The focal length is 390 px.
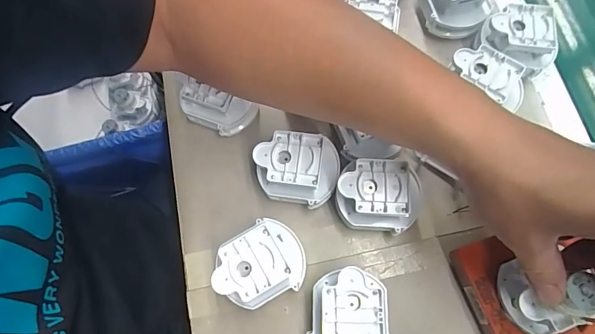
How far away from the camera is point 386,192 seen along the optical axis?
1.018ft

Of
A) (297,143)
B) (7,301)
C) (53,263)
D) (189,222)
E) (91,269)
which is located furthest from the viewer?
(189,222)

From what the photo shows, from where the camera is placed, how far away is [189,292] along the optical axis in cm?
33.4

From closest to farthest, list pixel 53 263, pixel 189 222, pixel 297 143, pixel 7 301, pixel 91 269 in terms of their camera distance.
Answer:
pixel 7 301
pixel 53 263
pixel 91 269
pixel 297 143
pixel 189 222

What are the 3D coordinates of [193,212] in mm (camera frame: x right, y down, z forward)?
(-96, 42, 362)

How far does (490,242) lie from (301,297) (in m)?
0.159

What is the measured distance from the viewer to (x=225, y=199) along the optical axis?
1.203 feet

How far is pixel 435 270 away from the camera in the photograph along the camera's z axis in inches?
13.34

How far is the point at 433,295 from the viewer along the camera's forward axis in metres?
0.332

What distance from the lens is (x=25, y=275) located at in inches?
8.33

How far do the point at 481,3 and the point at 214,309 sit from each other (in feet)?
1.230

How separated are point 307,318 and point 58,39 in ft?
0.873

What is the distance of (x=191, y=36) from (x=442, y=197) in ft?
0.823

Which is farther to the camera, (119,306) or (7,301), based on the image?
(119,306)

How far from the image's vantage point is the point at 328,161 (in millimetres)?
343

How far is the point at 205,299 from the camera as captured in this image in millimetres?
333

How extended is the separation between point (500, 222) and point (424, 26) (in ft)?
0.807

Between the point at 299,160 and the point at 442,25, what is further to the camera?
the point at 442,25

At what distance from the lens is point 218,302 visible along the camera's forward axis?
0.332m

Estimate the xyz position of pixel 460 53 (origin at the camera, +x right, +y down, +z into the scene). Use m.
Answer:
(0.142, -0.100, 0.344)

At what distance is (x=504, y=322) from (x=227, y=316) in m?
0.218

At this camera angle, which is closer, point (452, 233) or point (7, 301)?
point (7, 301)

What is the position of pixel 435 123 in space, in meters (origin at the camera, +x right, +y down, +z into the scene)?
(0.079, -0.025, 0.225)
